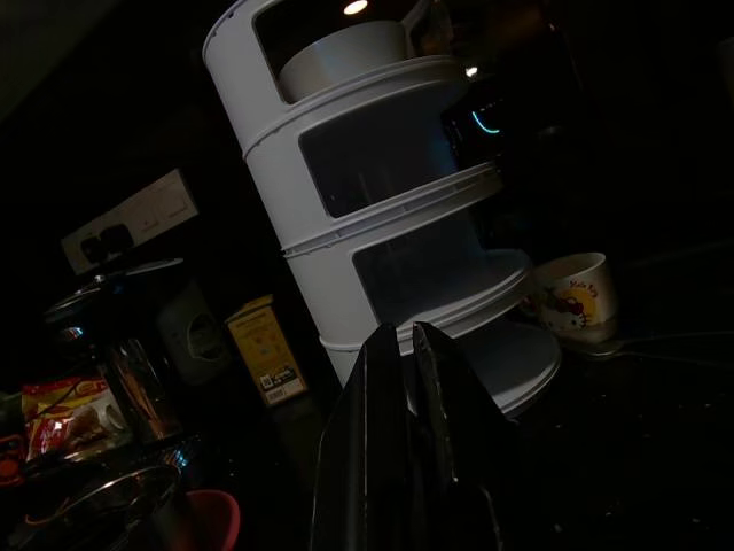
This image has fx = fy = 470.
Input: Would you say point 508,287 lies more than 100 cm from where the camera is?
Output: No
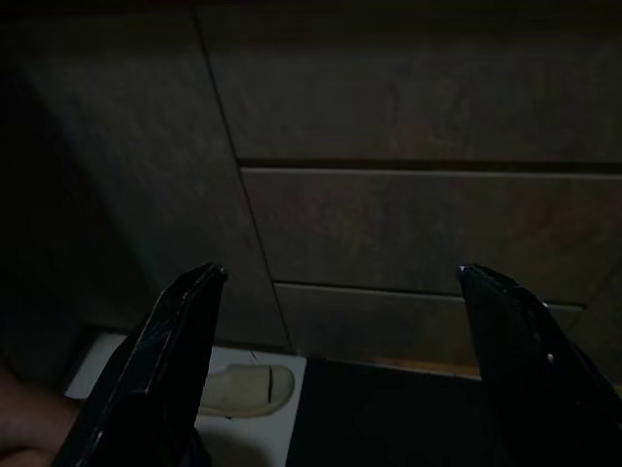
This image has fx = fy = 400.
Input: Would you say point 309,302 lies more than 100 cm from where the camera is?
Output: No
